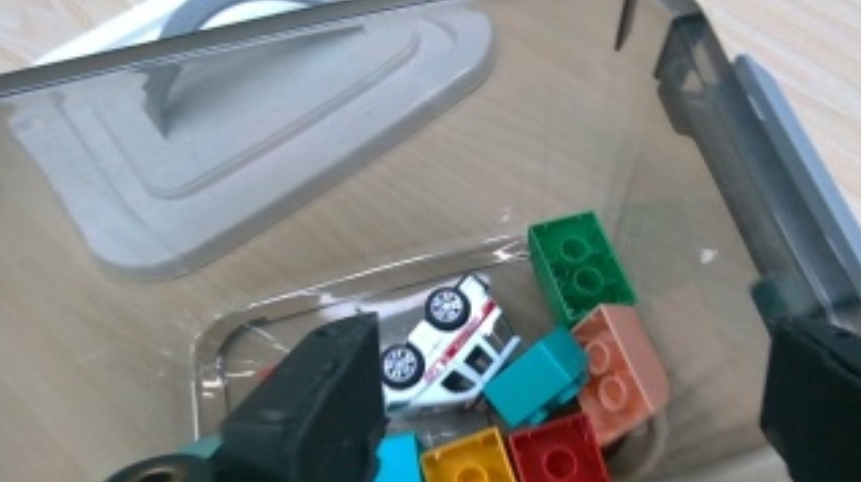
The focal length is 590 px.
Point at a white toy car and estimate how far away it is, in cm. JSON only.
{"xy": [439, 366], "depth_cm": 22.1}
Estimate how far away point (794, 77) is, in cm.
32.8
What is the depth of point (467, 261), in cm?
28.4
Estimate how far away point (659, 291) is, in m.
0.236
